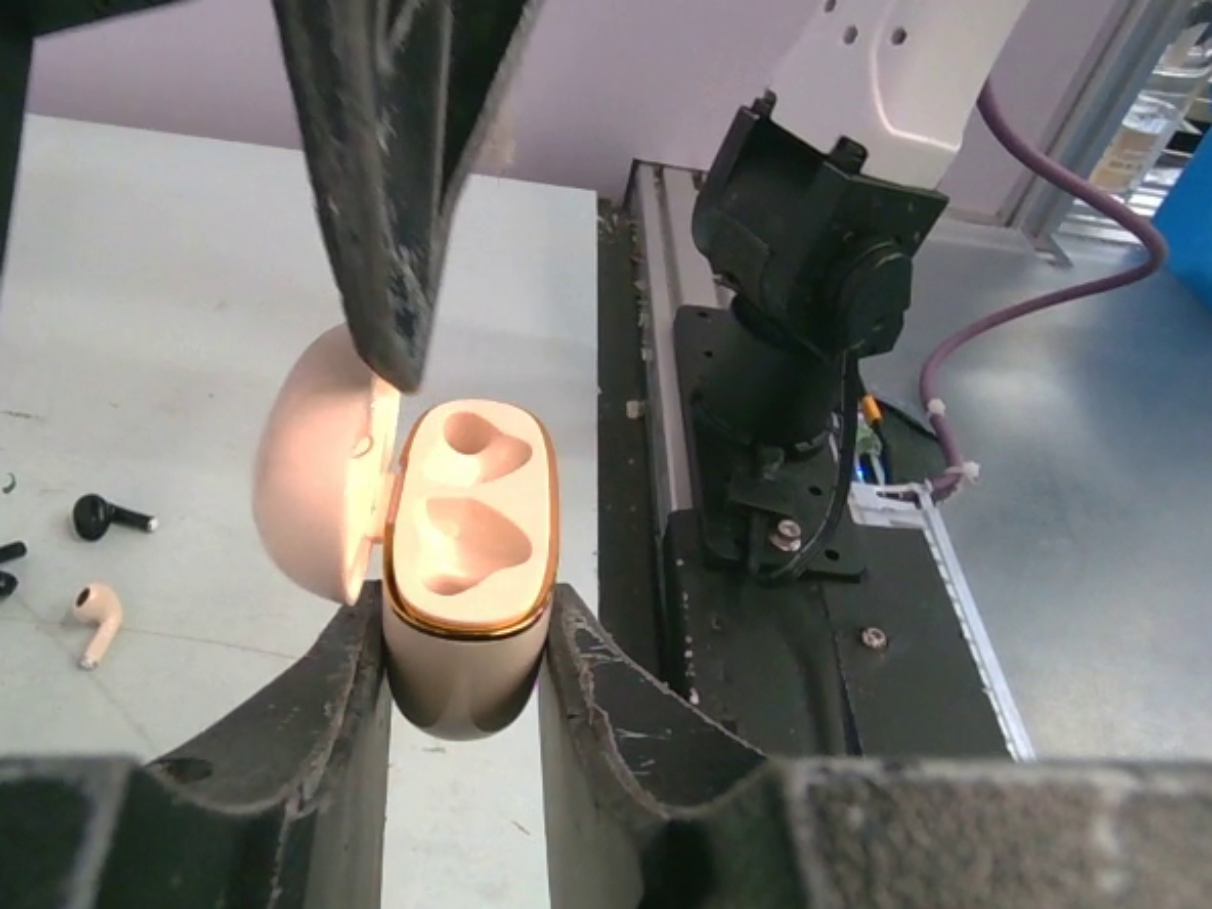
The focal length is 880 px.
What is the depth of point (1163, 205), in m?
0.636
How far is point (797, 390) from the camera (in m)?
0.390
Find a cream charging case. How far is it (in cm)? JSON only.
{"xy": [455, 510], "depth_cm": 11.5}
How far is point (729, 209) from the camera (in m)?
0.363
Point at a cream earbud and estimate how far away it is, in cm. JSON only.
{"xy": [95, 604], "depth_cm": 31.5}
